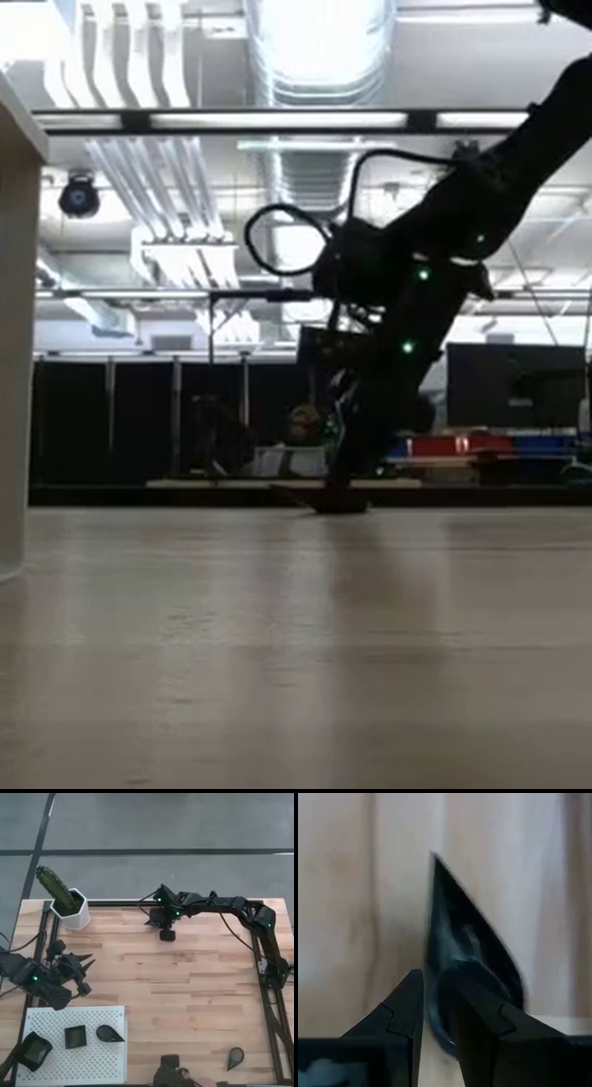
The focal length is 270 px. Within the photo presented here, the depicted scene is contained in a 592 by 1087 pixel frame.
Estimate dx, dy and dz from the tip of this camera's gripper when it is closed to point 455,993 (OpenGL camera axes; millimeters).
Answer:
(5, 0, 19)

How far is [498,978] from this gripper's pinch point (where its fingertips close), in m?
0.028

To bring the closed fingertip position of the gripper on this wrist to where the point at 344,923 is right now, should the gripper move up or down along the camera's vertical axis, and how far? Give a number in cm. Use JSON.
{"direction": "up", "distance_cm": 2.6}

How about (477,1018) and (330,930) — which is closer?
(477,1018)

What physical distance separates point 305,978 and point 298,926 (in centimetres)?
2.4

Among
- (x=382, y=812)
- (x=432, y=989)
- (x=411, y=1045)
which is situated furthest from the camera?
(x=382, y=812)

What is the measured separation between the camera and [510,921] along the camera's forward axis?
0.146 meters

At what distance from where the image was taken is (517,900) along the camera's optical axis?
0.489 feet

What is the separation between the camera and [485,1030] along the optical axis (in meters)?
0.067

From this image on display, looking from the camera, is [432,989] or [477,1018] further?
[432,989]

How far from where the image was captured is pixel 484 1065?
0.069 meters

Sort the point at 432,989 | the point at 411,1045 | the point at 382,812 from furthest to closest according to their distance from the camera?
the point at 382,812
the point at 432,989
the point at 411,1045

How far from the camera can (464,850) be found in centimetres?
14.3

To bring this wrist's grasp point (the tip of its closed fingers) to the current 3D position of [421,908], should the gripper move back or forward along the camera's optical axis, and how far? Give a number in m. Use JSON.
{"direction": "forward", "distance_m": 0.023}

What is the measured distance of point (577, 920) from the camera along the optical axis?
6.26 inches

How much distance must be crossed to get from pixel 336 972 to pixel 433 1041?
56 mm

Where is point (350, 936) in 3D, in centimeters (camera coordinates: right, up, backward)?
(-4.5, 0.2, -12.1)

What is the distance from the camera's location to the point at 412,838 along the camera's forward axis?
5.33 inches

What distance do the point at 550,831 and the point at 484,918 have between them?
0.081 meters

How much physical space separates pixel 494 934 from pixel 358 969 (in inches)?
2.51

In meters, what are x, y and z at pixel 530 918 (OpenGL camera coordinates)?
(0.046, 0.012, -0.150)

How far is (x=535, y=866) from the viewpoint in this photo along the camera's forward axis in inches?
6.11

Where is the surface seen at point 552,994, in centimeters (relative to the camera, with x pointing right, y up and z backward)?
(5.7, -2.9, -14.9)

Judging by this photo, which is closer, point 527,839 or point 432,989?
point 432,989

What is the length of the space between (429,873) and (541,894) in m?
0.065

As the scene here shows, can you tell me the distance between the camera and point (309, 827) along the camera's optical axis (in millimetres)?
121
